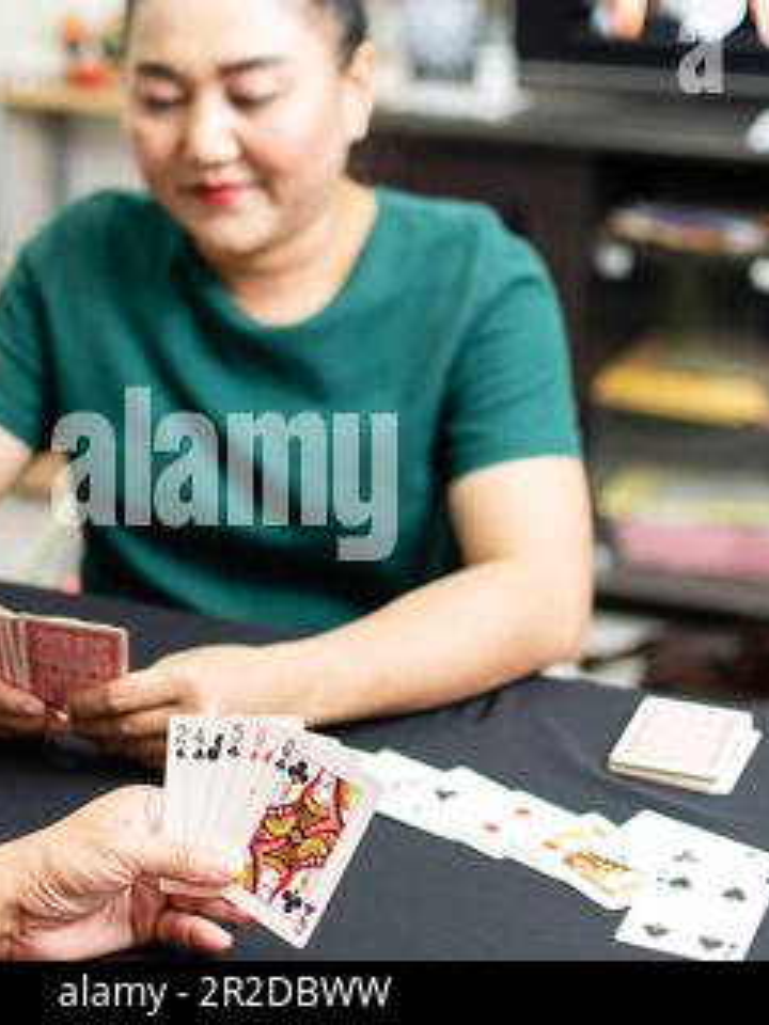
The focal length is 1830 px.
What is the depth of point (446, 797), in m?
1.503
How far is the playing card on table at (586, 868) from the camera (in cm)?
141.9
